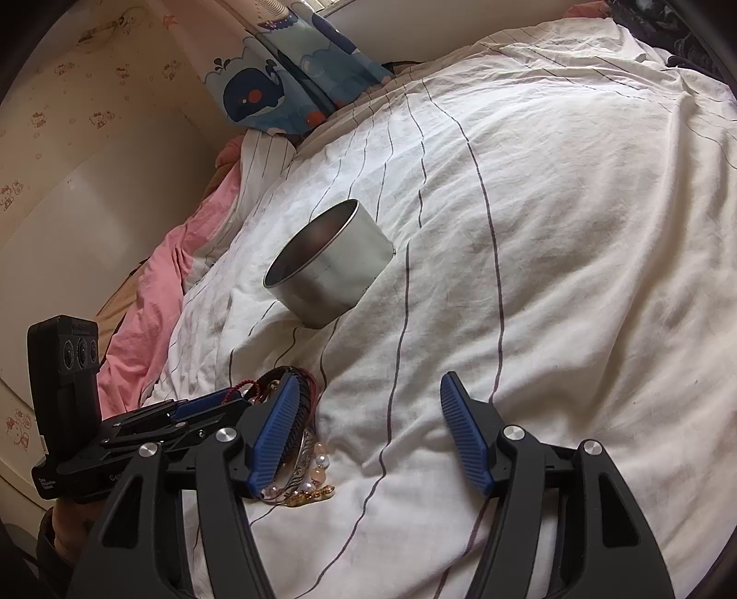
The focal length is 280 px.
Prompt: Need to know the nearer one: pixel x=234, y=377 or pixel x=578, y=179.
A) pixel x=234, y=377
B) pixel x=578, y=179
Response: B)

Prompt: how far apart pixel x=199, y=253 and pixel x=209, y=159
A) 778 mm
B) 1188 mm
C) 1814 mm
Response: A)

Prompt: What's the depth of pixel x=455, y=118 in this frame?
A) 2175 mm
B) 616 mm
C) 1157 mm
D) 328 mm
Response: D)

